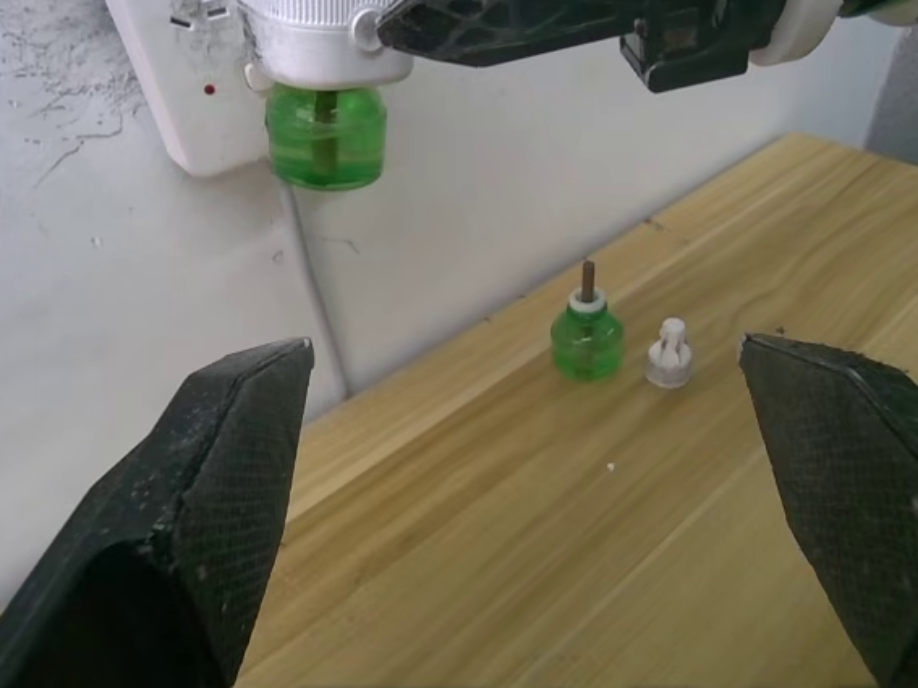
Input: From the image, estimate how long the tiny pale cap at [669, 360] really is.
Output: roughly 4.1 cm
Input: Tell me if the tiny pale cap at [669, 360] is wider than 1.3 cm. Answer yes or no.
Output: yes
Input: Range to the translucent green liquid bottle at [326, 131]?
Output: roughly 20.7 cm
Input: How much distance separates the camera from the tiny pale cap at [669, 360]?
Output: roughly 36.5 cm
